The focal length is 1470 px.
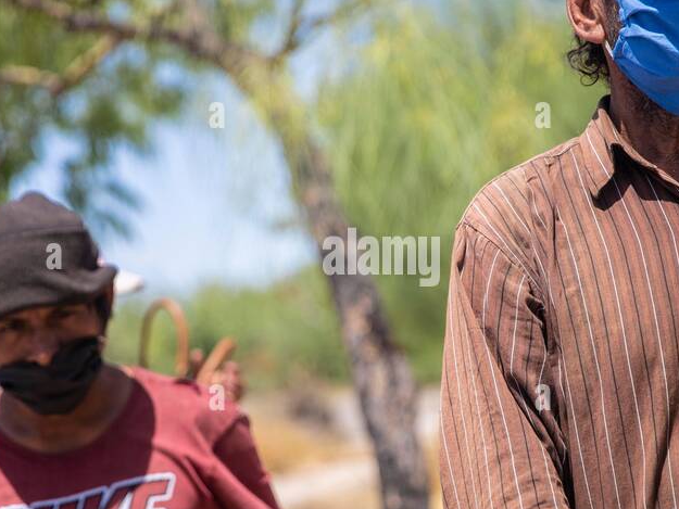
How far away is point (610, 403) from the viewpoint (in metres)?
2.00

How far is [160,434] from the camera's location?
2.87m

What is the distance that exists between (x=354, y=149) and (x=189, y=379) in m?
3.34

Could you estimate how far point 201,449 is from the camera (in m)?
2.88

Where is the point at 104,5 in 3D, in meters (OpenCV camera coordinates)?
(-1.13, -1.20, 7.17)

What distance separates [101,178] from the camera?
11.0 metres

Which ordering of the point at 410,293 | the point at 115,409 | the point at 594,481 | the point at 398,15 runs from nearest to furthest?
1. the point at 594,481
2. the point at 115,409
3. the point at 398,15
4. the point at 410,293

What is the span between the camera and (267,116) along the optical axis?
5.95 meters

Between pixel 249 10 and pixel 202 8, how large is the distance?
33cm

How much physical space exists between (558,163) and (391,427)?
3949 millimetres

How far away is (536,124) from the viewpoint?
5.94m

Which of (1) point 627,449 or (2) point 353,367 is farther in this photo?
(2) point 353,367

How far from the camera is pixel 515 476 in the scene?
1.94m

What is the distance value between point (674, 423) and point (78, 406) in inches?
52.9

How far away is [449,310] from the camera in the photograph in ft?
7.08

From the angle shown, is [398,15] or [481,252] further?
[398,15]

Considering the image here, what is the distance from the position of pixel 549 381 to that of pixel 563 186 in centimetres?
31

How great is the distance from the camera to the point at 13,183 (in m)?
10.6

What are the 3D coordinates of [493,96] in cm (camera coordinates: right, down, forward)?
(67, -68, 636)

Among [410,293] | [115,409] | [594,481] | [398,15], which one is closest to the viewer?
[594,481]

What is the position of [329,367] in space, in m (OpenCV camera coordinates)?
(-0.16, 1.90, 24.57)

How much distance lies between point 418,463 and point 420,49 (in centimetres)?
173

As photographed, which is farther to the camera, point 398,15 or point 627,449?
point 398,15
